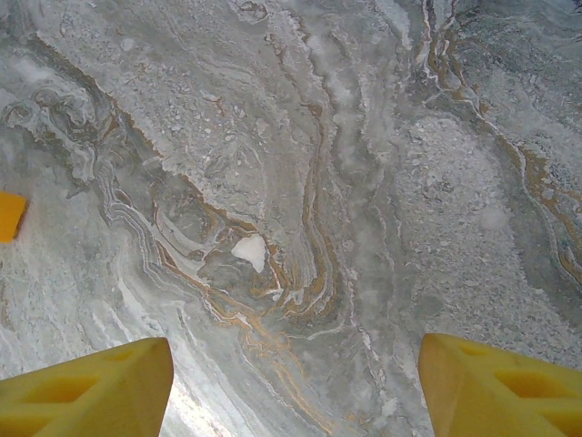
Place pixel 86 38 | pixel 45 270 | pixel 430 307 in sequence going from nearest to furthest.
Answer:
pixel 430 307
pixel 45 270
pixel 86 38

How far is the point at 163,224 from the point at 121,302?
0.172 feet

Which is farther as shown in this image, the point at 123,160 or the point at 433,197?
the point at 123,160

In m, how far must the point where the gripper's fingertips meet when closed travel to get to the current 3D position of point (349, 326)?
0.094

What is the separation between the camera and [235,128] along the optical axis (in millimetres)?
219

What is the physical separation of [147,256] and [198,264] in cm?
3.4

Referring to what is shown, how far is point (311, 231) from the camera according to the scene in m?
0.196

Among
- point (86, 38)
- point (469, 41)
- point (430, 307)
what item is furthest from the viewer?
point (86, 38)

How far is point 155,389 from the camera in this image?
8.5 centimetres

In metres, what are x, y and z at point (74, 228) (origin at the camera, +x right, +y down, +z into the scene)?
(-0.142, 0.006, 0.229)

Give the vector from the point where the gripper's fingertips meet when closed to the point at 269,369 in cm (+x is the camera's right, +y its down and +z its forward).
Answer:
(-1.3, 4.3, 9.1)

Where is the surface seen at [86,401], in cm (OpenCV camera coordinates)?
(-3.6, 3.2, 6.1)

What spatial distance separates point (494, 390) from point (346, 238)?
0.130 meters

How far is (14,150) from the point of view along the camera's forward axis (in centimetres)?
25.3

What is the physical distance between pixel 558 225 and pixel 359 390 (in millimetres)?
126

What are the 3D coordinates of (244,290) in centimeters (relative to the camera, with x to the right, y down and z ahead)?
(-2.7, 4.0, 19.6)

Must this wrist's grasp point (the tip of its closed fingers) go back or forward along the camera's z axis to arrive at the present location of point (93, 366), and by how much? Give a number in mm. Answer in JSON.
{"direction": "back", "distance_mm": 20}

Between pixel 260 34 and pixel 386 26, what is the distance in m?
0.080

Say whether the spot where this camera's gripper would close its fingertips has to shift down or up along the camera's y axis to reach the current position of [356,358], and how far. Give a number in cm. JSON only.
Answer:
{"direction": "down", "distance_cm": 3.4}

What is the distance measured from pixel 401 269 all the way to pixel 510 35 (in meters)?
0.145

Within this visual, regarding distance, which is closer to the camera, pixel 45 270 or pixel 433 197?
pixel 433 197

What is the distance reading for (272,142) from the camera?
212 millimetres

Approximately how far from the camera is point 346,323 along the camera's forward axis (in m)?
0.182

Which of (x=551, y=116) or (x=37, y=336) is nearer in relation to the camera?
(x=551, y=116)

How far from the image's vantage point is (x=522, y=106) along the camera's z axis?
0.611 ft

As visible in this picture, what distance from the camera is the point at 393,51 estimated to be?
0.684ft

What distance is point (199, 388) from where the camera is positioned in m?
0.190
